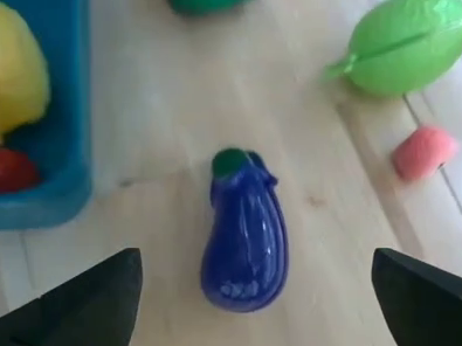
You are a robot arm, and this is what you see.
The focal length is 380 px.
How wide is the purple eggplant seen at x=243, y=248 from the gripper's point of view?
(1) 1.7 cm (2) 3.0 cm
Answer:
2
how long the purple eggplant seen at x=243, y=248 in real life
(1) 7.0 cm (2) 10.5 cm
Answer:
1
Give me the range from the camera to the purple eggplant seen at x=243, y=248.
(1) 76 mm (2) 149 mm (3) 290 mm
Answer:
2
